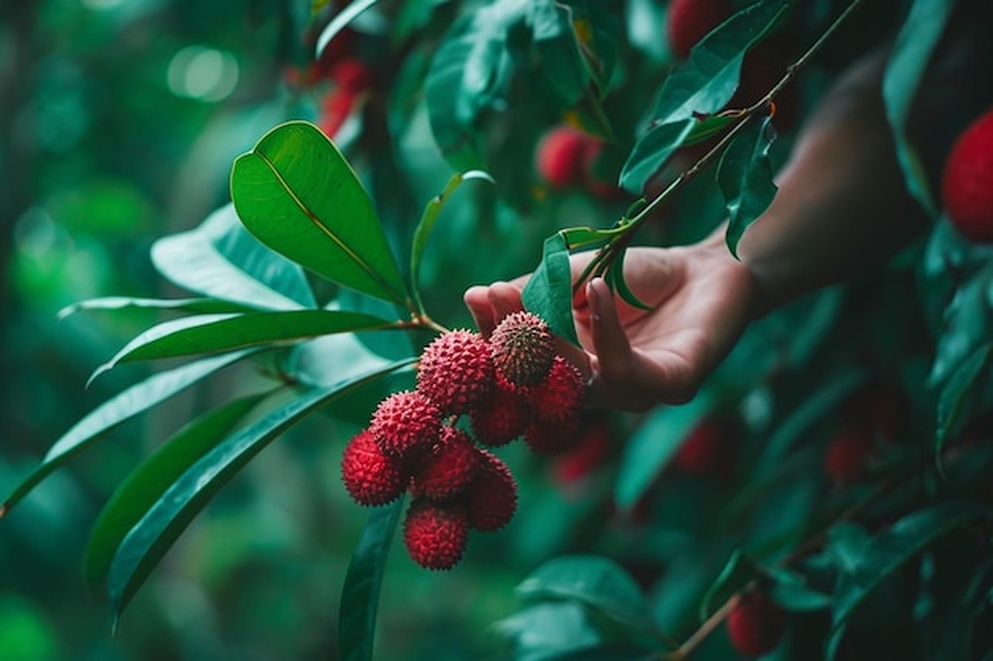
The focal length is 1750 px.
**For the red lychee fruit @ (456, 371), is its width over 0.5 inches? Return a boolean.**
true

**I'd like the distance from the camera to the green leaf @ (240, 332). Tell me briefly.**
The green leaf @ (240, 332) sits 30.6 inches from the camera.

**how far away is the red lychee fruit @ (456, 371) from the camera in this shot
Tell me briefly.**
From the viewpoint of this photo, the red lychee fruit @ (456, 371) is 28.0 inches away.

